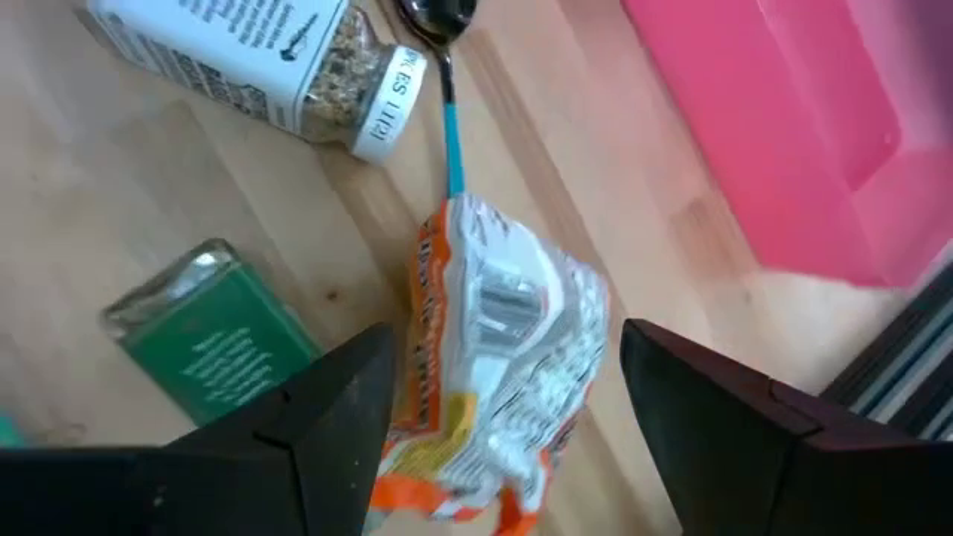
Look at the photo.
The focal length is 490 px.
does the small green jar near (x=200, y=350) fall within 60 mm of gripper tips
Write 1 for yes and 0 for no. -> 0
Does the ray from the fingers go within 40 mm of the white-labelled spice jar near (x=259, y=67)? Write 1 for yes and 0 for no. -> 0
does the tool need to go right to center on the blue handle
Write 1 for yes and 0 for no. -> 0
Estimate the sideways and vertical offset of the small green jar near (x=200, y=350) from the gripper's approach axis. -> The sideways and vertical offset from the gripper's axis to the small green jar near (x=200, y=350) is 94 mm to the left and 21 mm down.
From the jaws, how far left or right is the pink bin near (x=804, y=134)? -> I'd say 142 mm to the right.
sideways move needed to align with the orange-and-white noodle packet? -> About 3 mm to the left.
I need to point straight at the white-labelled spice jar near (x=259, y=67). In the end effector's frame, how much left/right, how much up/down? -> Shift 80 mm to the left and 61 mm up.
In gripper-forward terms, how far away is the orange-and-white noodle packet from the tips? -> Roughly 32 mm ahead of the tips.
